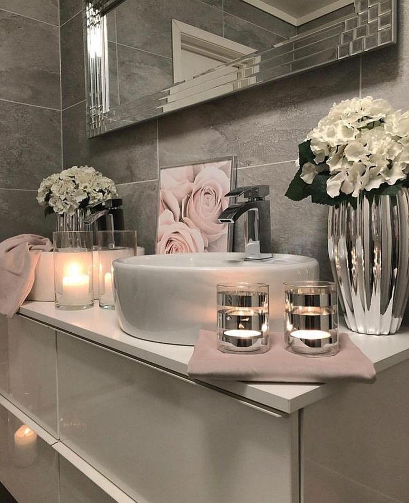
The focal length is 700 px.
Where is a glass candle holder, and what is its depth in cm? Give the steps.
Location: (311, 318)
Endpoints: (309, 281), (314, 356)
Size in pixels = √((314 - 309)² + (356 - 281)²) = 75 px
Real size ≈ 11.1 cm
Distance = focal length · real size / size in pixels = 700 · 11.1 / 75 = 103.6 cm
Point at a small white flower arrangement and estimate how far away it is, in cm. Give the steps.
Location: (74, 190)
Endpoints: (37, 197), (113, 182)
Size in pixels = √((113 - 37)² + (197 - 182)²) = 77 px
Real size ≈ 19.0 cm
Distance = focal length · real size / size in pixels = 700 · 19.0 / 77 = 172.7 cm
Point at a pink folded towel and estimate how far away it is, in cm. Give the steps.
Location: (279, 363)
Endpoints: (189, 361), (373, 366)
Size in pixels = √((373 - 189)² + (366 - 361)²) = 184 px
Real size ≈ 25.7 cm
Distance = focal length · real size / size in pixels = 700 · 25.7 / 184 = 97.8 cm
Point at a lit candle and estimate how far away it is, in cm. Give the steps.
Location: (75, 285)
Endpoints: (73, 262), (77, 305)
Size in pixels = √((77 - 73)² + (305 - 262)²) = 43 px
Real size ≈ 8.7 cm
Distance = focal length · real size / size in pixels = 700 · 8.7 / 43 = 141.6 cm
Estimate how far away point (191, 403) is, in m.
1.042
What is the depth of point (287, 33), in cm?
132.3
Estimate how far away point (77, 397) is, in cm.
127.1
